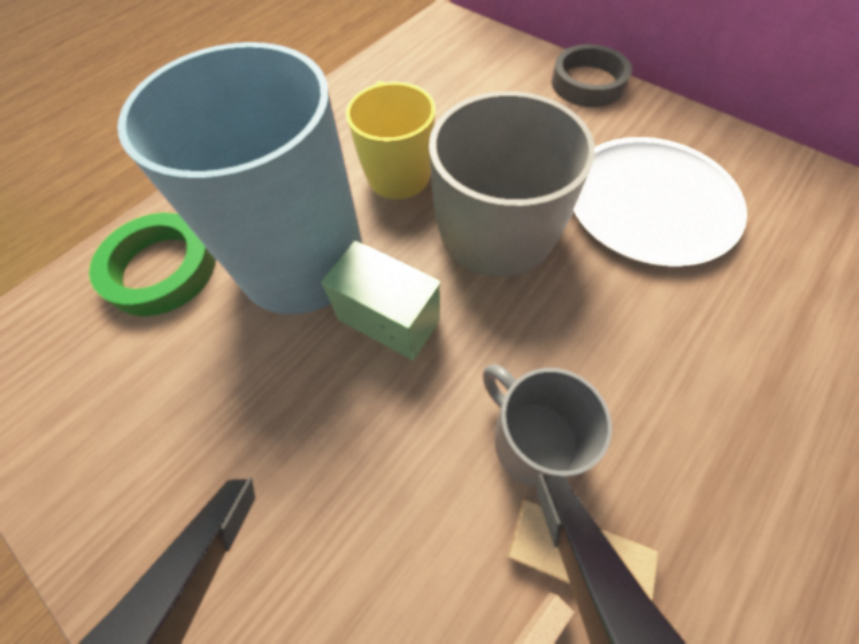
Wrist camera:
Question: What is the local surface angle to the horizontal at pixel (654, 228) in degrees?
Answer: 0°

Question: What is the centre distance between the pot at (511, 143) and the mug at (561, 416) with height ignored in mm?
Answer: 223 mm

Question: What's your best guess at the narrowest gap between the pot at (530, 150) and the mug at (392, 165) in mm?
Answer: 23 mm

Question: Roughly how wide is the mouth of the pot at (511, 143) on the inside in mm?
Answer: 126 mm

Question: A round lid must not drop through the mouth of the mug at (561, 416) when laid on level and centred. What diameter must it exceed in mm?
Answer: 65 mm

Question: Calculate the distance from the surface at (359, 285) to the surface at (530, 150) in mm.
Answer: 226 mm

